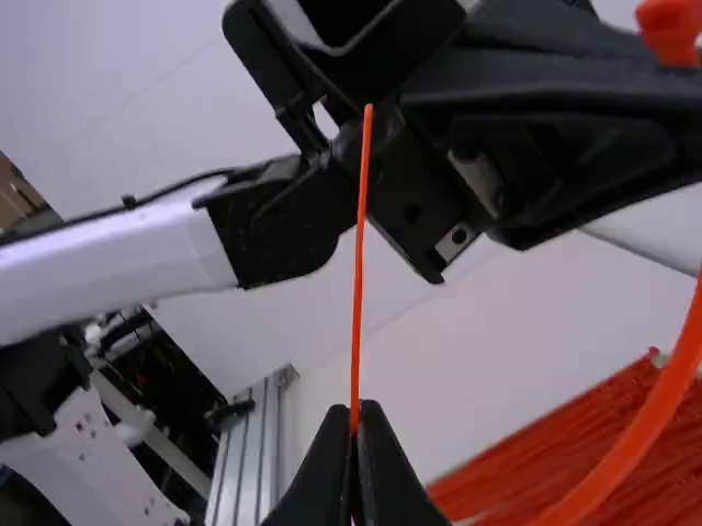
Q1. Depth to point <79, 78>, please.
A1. 66.9 cm

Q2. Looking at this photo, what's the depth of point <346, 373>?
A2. 82.9 cm

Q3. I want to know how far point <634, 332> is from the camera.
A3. 55.3 cm

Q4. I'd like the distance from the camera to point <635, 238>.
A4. 68.0 cm

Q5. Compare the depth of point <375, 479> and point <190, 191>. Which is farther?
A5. point <190, 191>

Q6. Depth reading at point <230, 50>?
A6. 68.3 cm

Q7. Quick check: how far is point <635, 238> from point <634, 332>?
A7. 20.1 cm

